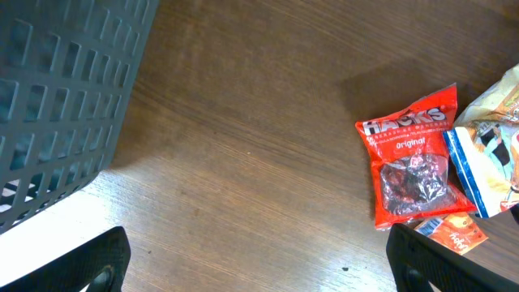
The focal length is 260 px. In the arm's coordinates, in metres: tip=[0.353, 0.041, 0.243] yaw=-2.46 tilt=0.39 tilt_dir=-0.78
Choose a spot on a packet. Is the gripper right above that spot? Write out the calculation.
Packet: at (482, 140)
Going straight down, the gripper lands at: (268, 158)
Offset right in the picture ≈ 0.233 m
Offset up in the picture ≈ 0.029 m
Picture right, in the arm's axes = (cos(yaw), sin(yaw)) = (cos(-2.46), sin(-2.46)) = (-0.777, -0.630)
Picture up, in the arm's axes = (-sin(yaw), cos(yaw)) = (0.630, -0.777)
Move = offset right × picture right + offset up × picture up = 0.233 × (-0.777, -0.630) + 0.029 × (0.630, -0.777) = (-0.163, -0.169) m
Goal = tip + move = (0.353, 0.041) + (-0.163, -0.169) = (0.190, -0.128) m
Length of the move = √((-0.163)² + (-0.169)²) = 0.235 m
Lined up (within 0.02 m)? 0.235 ≥ 0.02, so no
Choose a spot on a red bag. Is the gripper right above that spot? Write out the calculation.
Red bag: at (408, 151)
Going straight down, the gripper lands at: (268, 158)
Offset right in the picture ≈ 0.160 m
Offset up in the picture ≈ 0.015 m
Picture right, in the arm's axes = (cos(yaw), sin(yaw)) = (cos(-2.46), sin(-2.46)) = (-0.777, -0.630)
Picture up, in the arm's axes = (-sin(yaw), cos(yaw)) = (0.630, -0.777)
Move = offset right × picture right + offset up × picture up = 0.160 × (-0.777, -0.630) + 0.015 × (0.630, -0.777) = (-0.115, -0.112) m
Goal = tip + move = (0.353, 0.041) + (-0.115, -0.112) = (0.238, -0.071) m
Length of the move = √((-0.115)² + (-0.112)²) = 0.161 m
Lined up (within 0.02 m)? 0.161 ≥ 0.02, so no
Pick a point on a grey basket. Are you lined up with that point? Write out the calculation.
Grey basket: at (73, 40)
Going straight down, the gripper lands at: (268, 158)
Offset right in the picture ≈ -0.146 m
Offset up in the picture ≈ 0.106 m
Picture right, in the arm's axes = (cos(yaw), sin(yaw)) = (cos(-2.46), sin(-2.46)) = (-0.777, -0.630)
Picture up, in the arm's axes = (-sin(yaw), cos(yaw)) = (0.630, -0.777)
Move = offset right × picture right + offset up × picture up = -0.146 × (-0.777, -0.630) + 0.106 × (0.630, -0.777) = (0.180, 0.010) m
Goal = tip + move = (0.353, 0.041) + (0.180, 0.010) = (0.533, 0.051) m
Length of the move = √(0.180² + 0.010²) = 0.180 m
Lined up (within 0.02 m)? 0.180 ≥ 0.02, so no
